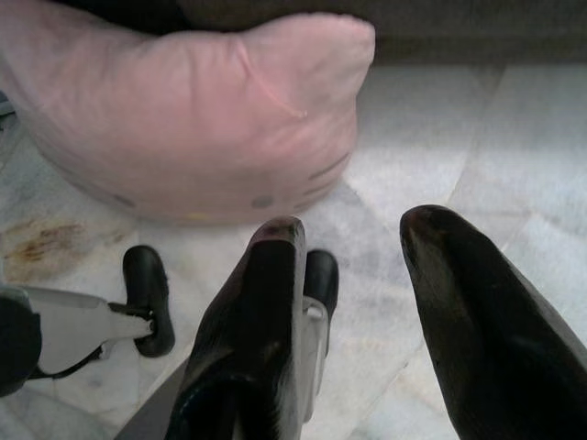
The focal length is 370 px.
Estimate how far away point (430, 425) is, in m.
0.610
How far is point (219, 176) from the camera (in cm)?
42.9
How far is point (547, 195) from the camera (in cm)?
62.8
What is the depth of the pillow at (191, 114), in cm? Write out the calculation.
True span ≈ 38.1 cm
Edge pixels: (12, 103), (356, 125)
Apparent span = √((356 − 12)² + (125 − 103)²) = 345 px
Depth = focal length × true span ÷ apparent span = 370 × 38.1 ÷ 345 = 40.9 cm
